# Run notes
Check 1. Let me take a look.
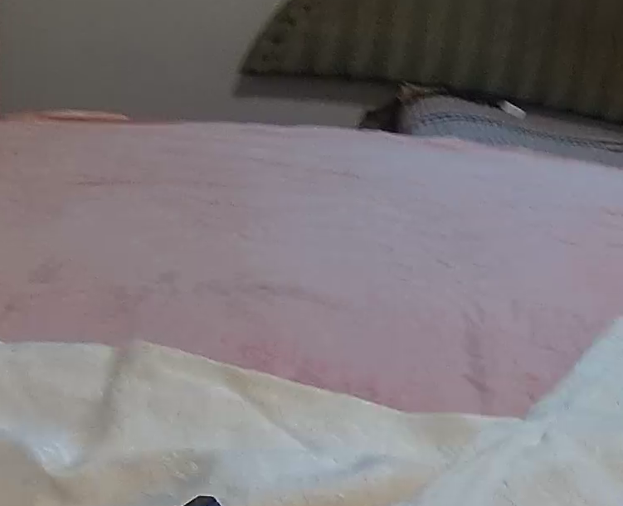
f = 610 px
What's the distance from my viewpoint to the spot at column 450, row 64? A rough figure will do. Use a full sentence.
In camera coordinates, the spot at column 450, row 64 has a depth of 135 centimeters.
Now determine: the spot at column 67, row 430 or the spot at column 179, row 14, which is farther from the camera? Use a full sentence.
As for the spot at column 67, row 430 and the spot at column 179, row 14, the farther away is the spot at column 179, row 14.
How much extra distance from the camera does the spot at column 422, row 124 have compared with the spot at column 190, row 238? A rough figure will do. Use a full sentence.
In this image, the spot at column 422, row 124 is behind the spot at column 190, row 238 by roughly 66 centimeters.
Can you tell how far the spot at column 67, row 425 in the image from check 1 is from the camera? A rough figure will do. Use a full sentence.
From where the picture was taken, the spot at column 67, row 425 in the image from check 1 is about 21 centimeters away.
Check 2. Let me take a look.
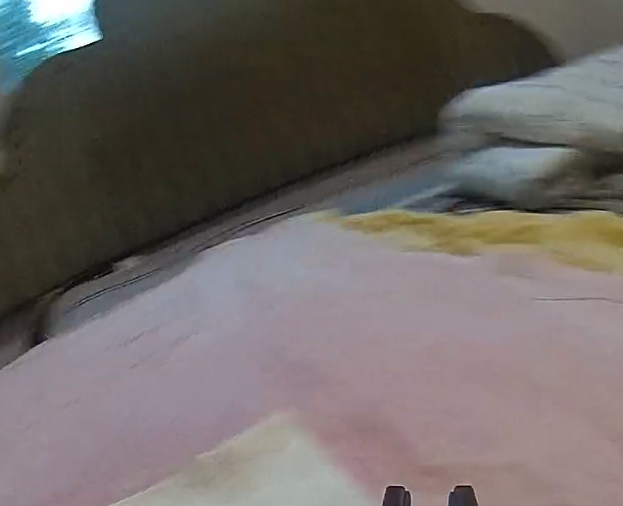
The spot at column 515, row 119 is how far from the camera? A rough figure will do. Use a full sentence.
The spot at column 515, row 119 is at a depth of 86 centimeters.
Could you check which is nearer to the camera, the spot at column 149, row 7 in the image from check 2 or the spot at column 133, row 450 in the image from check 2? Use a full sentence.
Of the spot at column 149, row 7 in the image from check 2 and the spot at column 133, row 450 in the image from check 2, the shallower in depth is the spot at column 133, row 450 in the image from check 2.
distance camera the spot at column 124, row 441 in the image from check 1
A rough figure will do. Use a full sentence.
The estimated depth of the spot at column 124, row 441 in the image from check 1 from the camera is 21 centimeters.
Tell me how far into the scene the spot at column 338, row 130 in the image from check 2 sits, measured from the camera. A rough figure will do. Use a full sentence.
The distance from the camera to the spot at column 338, row 130 in the image from check 2 is 170 centimeters.
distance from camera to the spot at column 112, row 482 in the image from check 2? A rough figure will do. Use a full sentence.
The distance between the camera and the spot at column 112, row 482 in the image from check 2 comes out to 39 centimeters.
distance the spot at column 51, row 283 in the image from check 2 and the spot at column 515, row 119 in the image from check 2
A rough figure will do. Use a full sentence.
In the real scene, the spot at column 51, row 283 in the image from check 2 and the spot at column 515, row 119 in the image from check 2 are separated by 112 centimeters, point to point.
